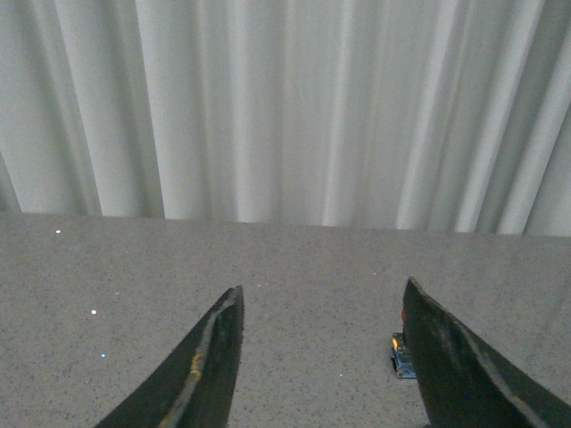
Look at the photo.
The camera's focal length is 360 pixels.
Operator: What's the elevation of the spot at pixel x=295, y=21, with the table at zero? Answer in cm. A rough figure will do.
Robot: Approximately 35 cm.
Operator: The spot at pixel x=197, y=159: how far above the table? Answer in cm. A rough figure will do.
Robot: Approximately 12 cm.
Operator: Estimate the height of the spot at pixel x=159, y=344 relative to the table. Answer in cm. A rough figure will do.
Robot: Approximately 0 cm.
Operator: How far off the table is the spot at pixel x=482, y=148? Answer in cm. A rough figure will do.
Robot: Approximately 16 cm.
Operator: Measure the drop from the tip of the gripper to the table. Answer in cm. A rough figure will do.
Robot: Approximately 25 cm.
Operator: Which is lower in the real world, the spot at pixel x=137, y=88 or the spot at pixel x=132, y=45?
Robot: The spot at pixel x=137, y=88.
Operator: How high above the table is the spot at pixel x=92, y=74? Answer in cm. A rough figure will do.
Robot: Approximately 27 cm.
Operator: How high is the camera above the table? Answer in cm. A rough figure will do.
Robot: Approximately 31 cm.
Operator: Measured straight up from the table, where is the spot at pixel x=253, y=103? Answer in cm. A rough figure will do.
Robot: Approximately 23 cm.
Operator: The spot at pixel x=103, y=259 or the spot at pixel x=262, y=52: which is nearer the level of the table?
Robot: The spot at pixel x=103, y=259.
